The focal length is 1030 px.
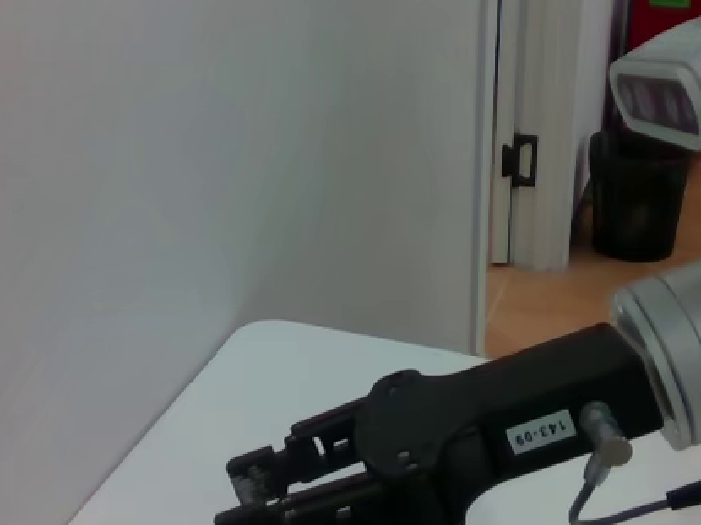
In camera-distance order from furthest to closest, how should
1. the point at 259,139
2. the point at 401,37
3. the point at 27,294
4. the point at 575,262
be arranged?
the point at 575,262, the point at 401,37, the point at 259,139, the point at 27,294

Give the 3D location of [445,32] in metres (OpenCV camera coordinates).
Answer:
(0.098, -0.238, 1.067)

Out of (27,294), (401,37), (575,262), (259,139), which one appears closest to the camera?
(27,294)

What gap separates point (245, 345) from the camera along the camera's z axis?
26.37 inches

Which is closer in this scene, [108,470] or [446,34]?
[108,470]

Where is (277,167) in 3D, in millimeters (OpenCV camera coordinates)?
(-51, -67, 719)

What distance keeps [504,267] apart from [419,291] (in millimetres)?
1094

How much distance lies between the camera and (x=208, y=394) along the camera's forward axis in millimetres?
624

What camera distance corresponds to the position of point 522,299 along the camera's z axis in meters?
2.071

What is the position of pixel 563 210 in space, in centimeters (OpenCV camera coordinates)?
(43.0, -10.7, 212.0)

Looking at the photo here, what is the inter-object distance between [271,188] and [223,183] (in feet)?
0.240

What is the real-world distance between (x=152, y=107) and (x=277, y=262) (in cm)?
21.8

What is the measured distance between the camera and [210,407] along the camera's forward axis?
0.612 metres

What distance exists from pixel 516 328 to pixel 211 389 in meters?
1.407

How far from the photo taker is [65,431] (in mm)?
520

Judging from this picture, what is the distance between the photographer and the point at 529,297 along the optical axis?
207.7 centimetres

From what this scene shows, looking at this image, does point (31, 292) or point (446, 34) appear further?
point (446, 34)

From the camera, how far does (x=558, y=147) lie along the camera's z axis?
2.061 m

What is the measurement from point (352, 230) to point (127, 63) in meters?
0.394

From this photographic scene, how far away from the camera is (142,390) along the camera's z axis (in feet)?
1.927

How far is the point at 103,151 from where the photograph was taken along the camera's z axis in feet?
1.682

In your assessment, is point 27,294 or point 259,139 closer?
point 27,294

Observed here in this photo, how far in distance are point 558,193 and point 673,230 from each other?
27.5cm
